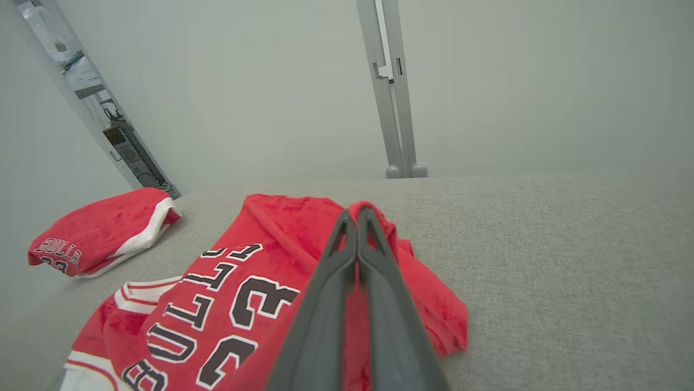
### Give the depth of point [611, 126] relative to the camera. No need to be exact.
~0.50 m.

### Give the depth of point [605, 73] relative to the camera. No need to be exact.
~0.46 m.

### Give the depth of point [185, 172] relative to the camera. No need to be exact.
~1.05 m.

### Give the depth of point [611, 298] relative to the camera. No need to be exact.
~0.19 m.

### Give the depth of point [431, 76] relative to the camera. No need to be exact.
~0.57 m.

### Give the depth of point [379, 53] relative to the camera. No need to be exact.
~0.58 m.

